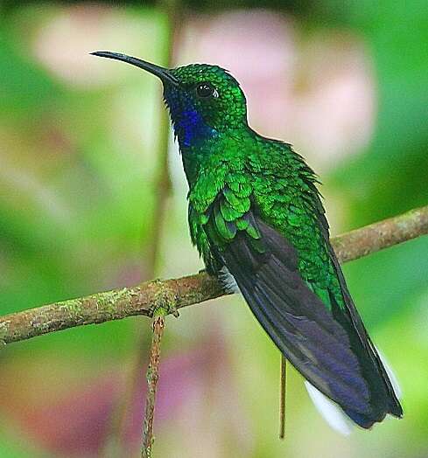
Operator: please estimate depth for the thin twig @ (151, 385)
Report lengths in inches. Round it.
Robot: 14 inches.
